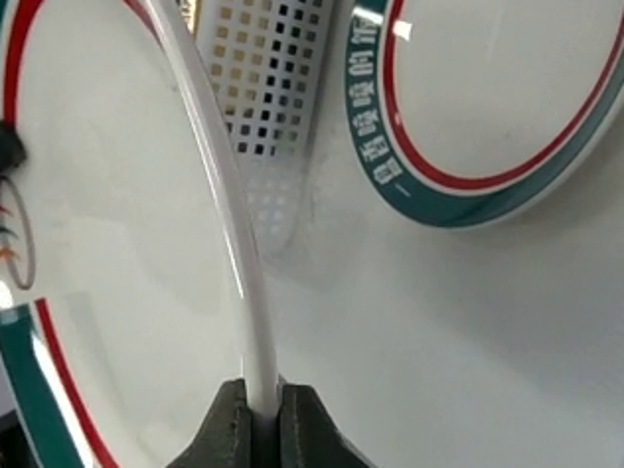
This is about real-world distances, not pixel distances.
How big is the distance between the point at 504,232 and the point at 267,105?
178 millimetres

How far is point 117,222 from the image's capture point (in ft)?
0.74

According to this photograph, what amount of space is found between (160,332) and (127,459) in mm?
59

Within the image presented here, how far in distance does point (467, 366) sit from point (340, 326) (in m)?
0.11

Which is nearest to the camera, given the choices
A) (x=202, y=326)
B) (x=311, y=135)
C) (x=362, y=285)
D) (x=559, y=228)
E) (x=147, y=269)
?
(x=202, y=326)

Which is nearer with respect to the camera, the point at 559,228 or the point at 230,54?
the point at 559,228

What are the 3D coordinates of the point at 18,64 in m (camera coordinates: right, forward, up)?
(-0.094, 0.246, 0.054)

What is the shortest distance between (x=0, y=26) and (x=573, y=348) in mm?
252

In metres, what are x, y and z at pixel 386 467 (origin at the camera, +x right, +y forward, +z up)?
(0.041, 0.427, -0.129)

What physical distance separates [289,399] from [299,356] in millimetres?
389

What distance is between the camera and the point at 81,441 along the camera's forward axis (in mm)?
269

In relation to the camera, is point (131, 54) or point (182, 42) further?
point (131, 54)

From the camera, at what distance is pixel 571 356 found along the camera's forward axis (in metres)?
0.33

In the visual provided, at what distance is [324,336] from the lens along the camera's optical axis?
49.0 centimetres

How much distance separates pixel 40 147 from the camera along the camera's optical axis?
9.99 inches

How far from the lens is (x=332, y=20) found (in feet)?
1.67

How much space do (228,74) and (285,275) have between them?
0.15 m

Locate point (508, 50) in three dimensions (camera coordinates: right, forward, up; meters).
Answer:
(0.092, 0.376, 0.086)

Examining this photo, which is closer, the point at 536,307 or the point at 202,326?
the point at 202,326

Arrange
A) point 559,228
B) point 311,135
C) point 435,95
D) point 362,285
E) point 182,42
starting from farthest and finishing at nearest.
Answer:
point 311,135
point 362,285
point 435,95
point 559,228
point 182,42

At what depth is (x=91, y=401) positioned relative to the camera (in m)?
0.26

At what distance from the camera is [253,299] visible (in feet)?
0.42

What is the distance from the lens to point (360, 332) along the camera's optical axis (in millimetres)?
457
